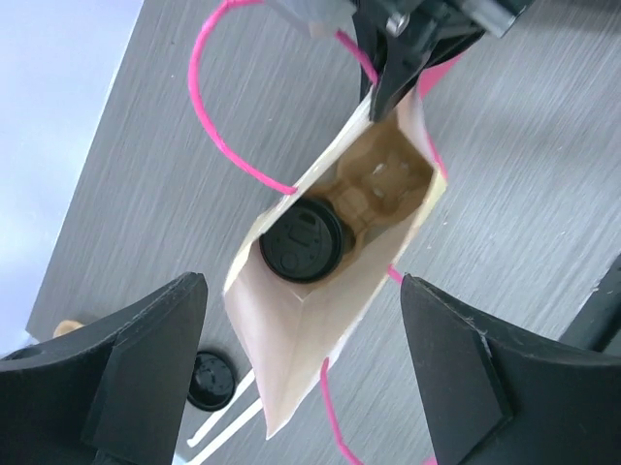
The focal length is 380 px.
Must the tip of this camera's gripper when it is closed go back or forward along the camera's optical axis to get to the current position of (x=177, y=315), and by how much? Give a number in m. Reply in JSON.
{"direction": "back", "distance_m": 0.034}

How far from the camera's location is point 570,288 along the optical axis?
0.422 m

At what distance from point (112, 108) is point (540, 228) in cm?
62.0

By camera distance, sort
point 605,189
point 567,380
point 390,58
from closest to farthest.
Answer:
point 567,380, point 390,58, point 605,189

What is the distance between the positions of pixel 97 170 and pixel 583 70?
667 mm

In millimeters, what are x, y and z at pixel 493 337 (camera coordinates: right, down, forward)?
(40, 23, 83)

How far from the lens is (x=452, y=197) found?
0.452 metres

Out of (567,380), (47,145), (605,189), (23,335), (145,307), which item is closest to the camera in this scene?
(567,380)

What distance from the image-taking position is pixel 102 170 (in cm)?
59.9

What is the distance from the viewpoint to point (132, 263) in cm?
59.4

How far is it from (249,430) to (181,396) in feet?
1.625

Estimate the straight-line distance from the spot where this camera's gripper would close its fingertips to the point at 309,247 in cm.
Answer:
23.6

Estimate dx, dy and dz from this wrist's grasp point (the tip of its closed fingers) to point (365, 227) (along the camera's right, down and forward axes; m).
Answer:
(0.067, -0.027, 0.300)

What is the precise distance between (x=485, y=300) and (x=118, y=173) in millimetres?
554

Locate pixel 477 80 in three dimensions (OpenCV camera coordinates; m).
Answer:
(0.191, -0.177, 0.435)

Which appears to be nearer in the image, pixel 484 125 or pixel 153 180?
pixel 484 125

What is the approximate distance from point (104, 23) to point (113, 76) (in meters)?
0.075

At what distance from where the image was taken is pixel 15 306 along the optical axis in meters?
0.629

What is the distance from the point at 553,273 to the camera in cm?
42.6

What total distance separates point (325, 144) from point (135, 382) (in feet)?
1.431

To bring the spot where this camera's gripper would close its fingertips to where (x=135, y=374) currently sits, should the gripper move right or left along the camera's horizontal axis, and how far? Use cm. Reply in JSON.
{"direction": "left", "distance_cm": 3.7}

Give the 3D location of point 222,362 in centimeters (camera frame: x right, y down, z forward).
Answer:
(-12.7, 18.3, 54.2)

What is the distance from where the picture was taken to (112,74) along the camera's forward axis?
22.62 inches

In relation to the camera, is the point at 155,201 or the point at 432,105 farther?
the point at 155,201

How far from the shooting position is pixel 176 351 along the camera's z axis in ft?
0.375

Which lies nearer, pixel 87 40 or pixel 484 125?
pixel 484 125

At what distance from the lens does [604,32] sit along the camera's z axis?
1.301 feet
